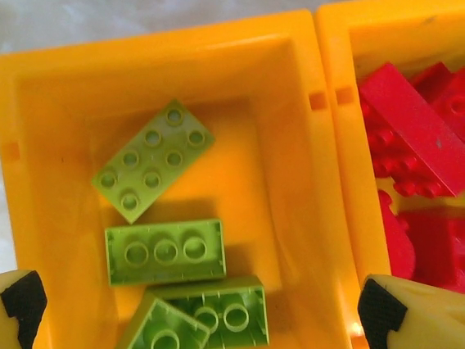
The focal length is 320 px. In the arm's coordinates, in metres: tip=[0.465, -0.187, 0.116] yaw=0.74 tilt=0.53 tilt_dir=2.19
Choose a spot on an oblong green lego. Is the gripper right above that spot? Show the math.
Oblong green lego: at (182, 251)
Where the gripper would land: (189, 244)
Error right in the image ≈ -0.005 m
Error up in the image ≈ -0.004 m
Image right, in the arm's axes = (cos(yaw), sin(yaw)) = (cos(0.74), sin(0.74)) = (0.738, 0.674)
Image up, in the arm's axes = (-sin(yaw), cos(yaw)) = (-0.674, 0.738)
Move = error right × image right + error up × image up = -0.005 × (0.738, 0.674) + (-0.004) × (-0.674, 0.738) = (-0.001, -0.006) m
New position = tip + move = (0.465, -0.187) + (-0.001, -0.006) = (0.464, -0.193) m
Length of the move = √((-0.001)² + (-0.006)²) = 0.006 m
Lined up (within 0.02 m)? 0.006 < 0.02, so yes
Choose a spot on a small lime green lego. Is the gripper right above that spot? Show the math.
Small lime green lego: at (171, 142)
Where the gripper would land: (189, 244)
Error right in the image ≈ -0.010 m
Error up in the image ≈ 0.055 m
Image right, in the arm's axes = (cos(yaw), sin(yaw)) = (cos(0.74), sin(0.74)) = (0.738, 0.674)
Image up, in the arm's axes = (-sin(yaw), cos(yaw)) = (-0.674, 0.738)
Move = error right × image right + error up × image up = -0.010 × (0.738, 0.674) + 0.055 × (-0.674, 0.738) = (-0.044, 0.034) m
New position = tip + move = (0.465, -0.187) + (-0.044, 0.034) = (0.421, -0.153) m
Length of the move = √((-0.044)² + 0.034²) = 0.056 m
Lined up (within 0.02 m)? 0.056 ≥ 0.02, so no
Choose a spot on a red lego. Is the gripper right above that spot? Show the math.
Red lego: at (417, 150)
Where the gripper would land: (189, 244)
Error right in the image ≈ 0.096 m
Error up in the image ≈ 0.047 m
Image right, in the arm's axes = (cos(yaw), sin(yaw)) = (cos(0.74), sin(0.74)) = (0.738, 0.674)
Image up, in the arm's axes = (-sin(yaw), cos(yaw)) = (-0.674, 0.738)
Move = error right × image right + error up × image up = 0.096 × (0.738, 0.674) + 0.047 × (-0.674, 0.738) = (0.039, 0.099) m
New position = tip + move = (0.465, -0.187) + (0.039, 0.099) = (0.504, -0.088) m
Length of the move = √(0.039² + 0.099²) = 0.106 m
Lined up (within 0.02 m)? 0.106 ≥ 0.02, so no
